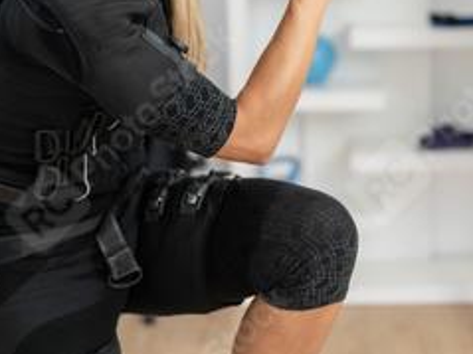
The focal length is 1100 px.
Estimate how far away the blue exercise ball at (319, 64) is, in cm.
318.0
